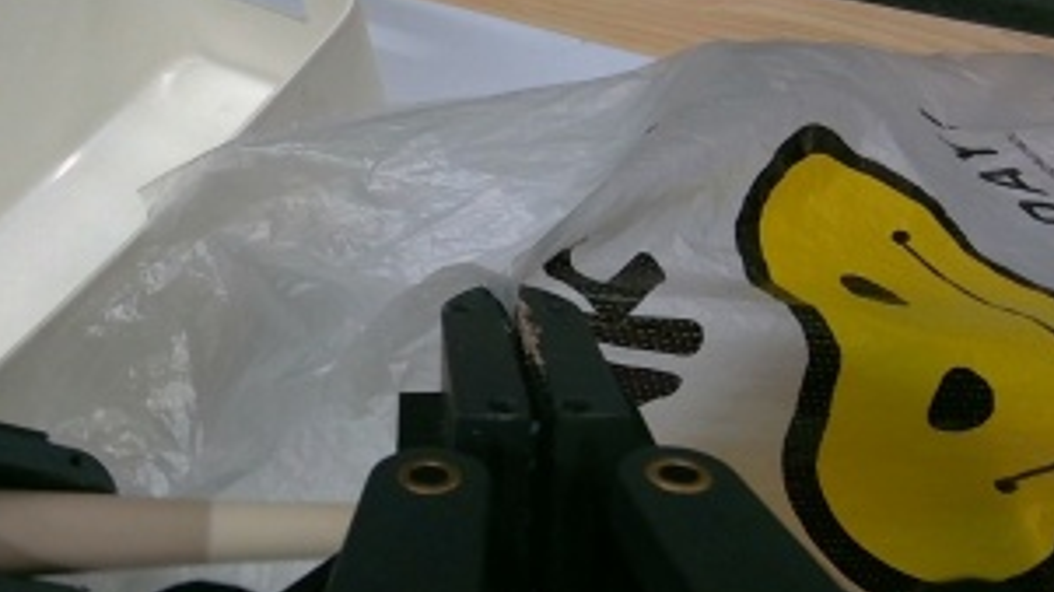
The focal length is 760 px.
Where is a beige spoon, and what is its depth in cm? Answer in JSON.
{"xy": [19, 534], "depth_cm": 16.8}
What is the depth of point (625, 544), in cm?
6.6
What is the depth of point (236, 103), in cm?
41.9
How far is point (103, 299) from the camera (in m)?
0.24
